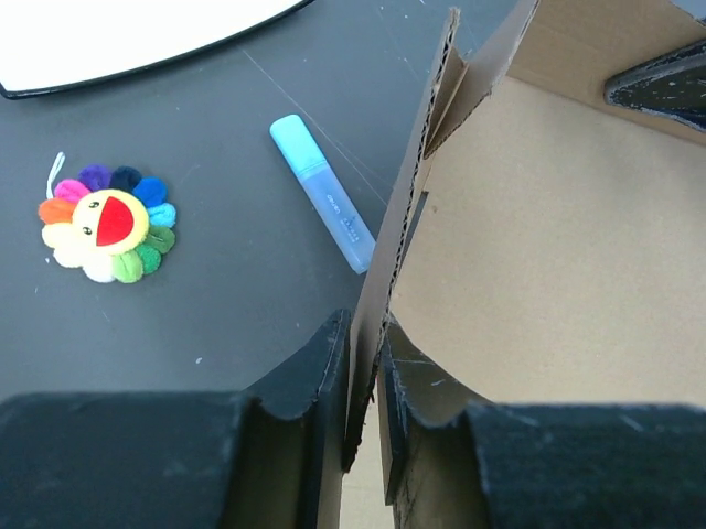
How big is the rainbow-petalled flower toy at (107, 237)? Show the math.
Actual size: about 6.9 cm
Edges: (107, 168), (107, 282)
Apparent size = 282 - 168 = 114 px
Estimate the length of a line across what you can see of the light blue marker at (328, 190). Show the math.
Actual size: about 2.3 cm
Edges: (311, 202), (340, 184)
Apparent size = sqrt((340 - 311)^2 + (202 - 184)^2) = 34 px
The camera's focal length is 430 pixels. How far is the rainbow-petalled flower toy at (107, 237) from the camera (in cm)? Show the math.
Depth = focal length * actual size / apparent size = 430 * 6.9 / 114 = 26.0 cm
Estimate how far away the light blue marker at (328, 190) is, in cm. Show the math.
Depth = focal length * actual size / apparent size = 430 * 2.3 / 34 = 29.1 cm
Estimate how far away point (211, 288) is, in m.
0.271
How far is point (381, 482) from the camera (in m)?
0.264
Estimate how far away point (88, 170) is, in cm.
25.3
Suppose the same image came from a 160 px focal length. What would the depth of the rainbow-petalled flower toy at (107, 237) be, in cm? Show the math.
Depth = focal length * actual size / apparent size = 160 * 6.9 / 114 = 9.7 cm
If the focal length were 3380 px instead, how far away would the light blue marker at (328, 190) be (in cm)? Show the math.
Depth = focal length * actual size / apparent size = 3380 * 2.3 / 34 = 228.6 cm
